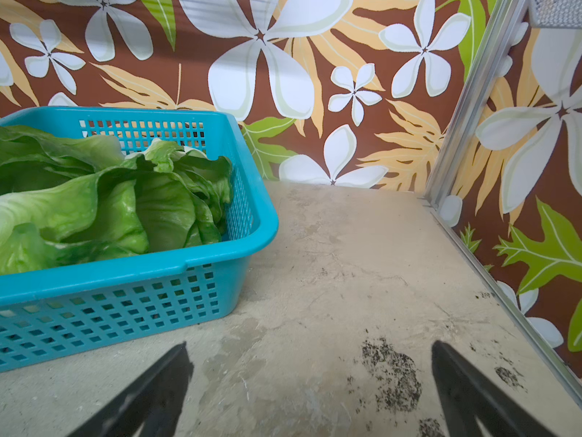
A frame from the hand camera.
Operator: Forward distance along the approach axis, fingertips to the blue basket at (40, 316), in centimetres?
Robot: The blue basket at (40, 316) is 4.3 cm ahead.
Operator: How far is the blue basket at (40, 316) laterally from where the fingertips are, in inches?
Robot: Approximately 6.4 in to the left.
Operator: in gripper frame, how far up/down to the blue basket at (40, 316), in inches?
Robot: Move the gripper 1.1 in down.
